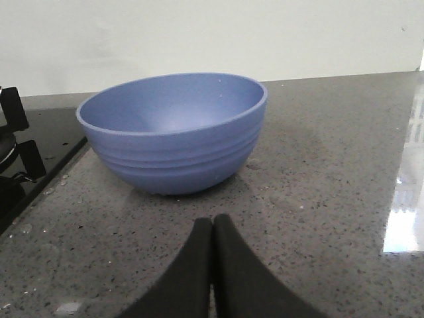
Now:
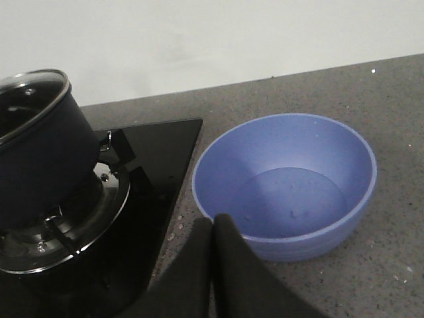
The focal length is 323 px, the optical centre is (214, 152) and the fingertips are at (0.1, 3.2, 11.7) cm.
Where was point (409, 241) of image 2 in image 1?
[301, 185]
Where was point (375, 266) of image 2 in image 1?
[267, 203]
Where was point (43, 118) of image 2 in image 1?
out of view
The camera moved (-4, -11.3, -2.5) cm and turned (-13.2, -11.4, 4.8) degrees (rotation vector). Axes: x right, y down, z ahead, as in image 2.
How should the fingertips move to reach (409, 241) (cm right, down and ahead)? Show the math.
Same point in image 1: (301, 185)
Lens distortion: small
With the camera's turn undone = (301, 185) rotated by (13.2, 11.4, -4.8) degrees = (375, 99)
Disparity in y = 99 - 241 = -142 px
Pixels from centre = 99 - 152 = -53 px
Depth = (focal length · move down - pixels from centre · move ahead) / disparity = (323 · (-11.3) - (-53) · (-2.5)) / (-142) = (-3649.9 - 132.5) / (-142) = -3782.4 / (-142) = 26.6 cm
Right of the camera ≈ 15.9 cm
Down from the camera ≈ 7.3 cm
From the fingertips = (right, down, depth) - fingertips = (15.9, 7.3, 26.6) - (0.1, 3.2, 11.7) = (15.8, 4.1, 14.9) cm
Would closing now pinch that exact spot? no
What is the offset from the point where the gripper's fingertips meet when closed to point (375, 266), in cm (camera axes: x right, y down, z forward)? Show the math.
Same point in image 1: (267, 203)
Lens distortion: small
With the camera's turn undone = (267, 203) rotated by (13.2, 11.4, -4.8) degrees = (337, 121)
Disparity in y = 121 - 266 = -145 px
Pixels from centre = 121 - 152 = -31 px
Depth = (focal length · move down - pixels from centre · move ahead) / disparity = (323 · (-11.3) - (-31) · (-2.5)) / (-145) = (-3649.9 - 77.5) / (-145) = -3727.4 / (-145) = 25.7 cm
Right of the camera = (x - centre x) · depth / focal length = (375 - 214) · 25.7 / 323 = 12.8 cm
Down from the camera = (y - centre y) · depth / focal length = (266 - 152) · 25.7 / 323 = 9.1 cm
From the fingertips = (right, down, depth) - fingertips = (12.8, 9.1, 25.7) - (0.1, 3.2, 11.7) = (12.7, 5.9, 14.0) cm
Would closing now pinch that exact spot? no
